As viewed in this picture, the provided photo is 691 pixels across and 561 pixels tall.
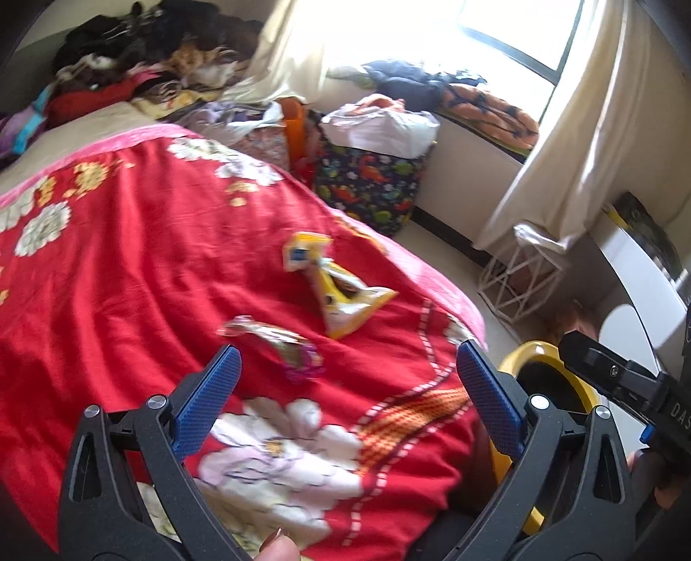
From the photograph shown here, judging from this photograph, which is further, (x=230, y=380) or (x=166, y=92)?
(x=166, y=92)

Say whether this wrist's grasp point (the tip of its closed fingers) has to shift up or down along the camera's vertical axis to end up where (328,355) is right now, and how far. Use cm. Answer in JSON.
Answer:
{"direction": "down", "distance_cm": 3.1}

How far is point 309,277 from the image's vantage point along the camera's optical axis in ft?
0.846

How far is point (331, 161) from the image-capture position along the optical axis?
1118 mm

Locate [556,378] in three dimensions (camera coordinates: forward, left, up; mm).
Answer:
(285, -321, -157)

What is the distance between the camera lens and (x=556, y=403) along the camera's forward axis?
11.18 inches

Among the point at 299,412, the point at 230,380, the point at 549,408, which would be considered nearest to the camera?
the point at 549,408

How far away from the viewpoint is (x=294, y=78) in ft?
4.170

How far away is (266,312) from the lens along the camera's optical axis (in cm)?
21.7

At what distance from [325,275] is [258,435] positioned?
153 mm

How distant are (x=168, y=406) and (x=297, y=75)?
5.737ft

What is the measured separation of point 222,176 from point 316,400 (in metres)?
0.337

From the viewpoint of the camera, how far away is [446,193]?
53.07 inches

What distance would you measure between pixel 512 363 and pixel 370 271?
0.193 meters

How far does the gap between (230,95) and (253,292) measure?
1485 mm

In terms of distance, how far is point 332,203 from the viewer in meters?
1.245

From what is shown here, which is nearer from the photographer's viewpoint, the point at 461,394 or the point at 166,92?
the point at 461,394

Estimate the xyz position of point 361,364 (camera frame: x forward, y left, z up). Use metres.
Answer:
(0.214, -0.014, -0.075)

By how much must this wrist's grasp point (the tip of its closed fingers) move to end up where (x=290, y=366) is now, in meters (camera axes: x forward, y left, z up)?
(0.044, 0.038, -0.028)

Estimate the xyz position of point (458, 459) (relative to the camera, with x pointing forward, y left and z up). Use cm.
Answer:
(18.7, -10.6, -17.2)

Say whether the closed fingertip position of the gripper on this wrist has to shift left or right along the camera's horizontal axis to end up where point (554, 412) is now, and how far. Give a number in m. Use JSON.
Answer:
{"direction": "right", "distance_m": 0.063}

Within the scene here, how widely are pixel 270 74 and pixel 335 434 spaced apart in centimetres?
168.0

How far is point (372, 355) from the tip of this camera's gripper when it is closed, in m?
0.112

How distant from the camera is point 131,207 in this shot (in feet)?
0.803

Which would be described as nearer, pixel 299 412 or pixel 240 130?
pixel 299 412

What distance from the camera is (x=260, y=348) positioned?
178 mm

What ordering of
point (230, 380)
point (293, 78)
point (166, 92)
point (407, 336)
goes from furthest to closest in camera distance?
point (293, 78) > point (166, 92) > point (407, 336) > point (230, 380)
